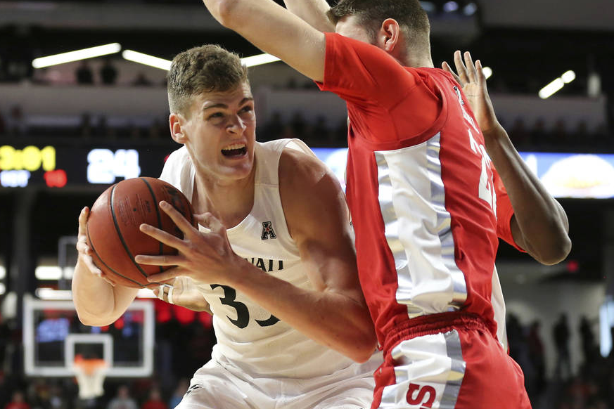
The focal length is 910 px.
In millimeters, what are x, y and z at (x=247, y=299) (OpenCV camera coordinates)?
(-232, 371, 3580)

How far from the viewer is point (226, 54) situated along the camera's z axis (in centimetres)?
349

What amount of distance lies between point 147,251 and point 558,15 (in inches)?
787

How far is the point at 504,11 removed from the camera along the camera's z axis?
2131cm

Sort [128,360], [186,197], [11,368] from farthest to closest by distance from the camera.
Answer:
1. [11,368]
2. [128,360]
3. [186,197]

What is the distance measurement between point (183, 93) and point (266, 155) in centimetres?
43

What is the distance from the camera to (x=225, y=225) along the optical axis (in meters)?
3.58

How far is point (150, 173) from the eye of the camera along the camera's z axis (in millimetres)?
14776

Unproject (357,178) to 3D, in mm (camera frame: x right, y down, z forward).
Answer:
(162, -82, 2923)

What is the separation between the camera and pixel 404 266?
109 inches

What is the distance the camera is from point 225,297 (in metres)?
3.64

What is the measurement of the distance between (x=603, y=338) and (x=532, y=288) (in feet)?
14.8

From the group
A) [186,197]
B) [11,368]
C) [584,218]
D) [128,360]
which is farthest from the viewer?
[584,218]

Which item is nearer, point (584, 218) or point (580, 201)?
point (580, 201)

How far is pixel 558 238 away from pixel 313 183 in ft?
3.10

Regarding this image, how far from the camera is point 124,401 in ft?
42.8

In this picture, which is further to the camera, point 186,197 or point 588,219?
point 588,219

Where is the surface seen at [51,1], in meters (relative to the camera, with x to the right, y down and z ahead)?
(-5.51, -4.38, 19.74)

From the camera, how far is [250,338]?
12.2 ft

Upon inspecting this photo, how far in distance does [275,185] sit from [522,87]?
66.3 ft

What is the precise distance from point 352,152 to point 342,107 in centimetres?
1601

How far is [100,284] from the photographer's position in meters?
3.60
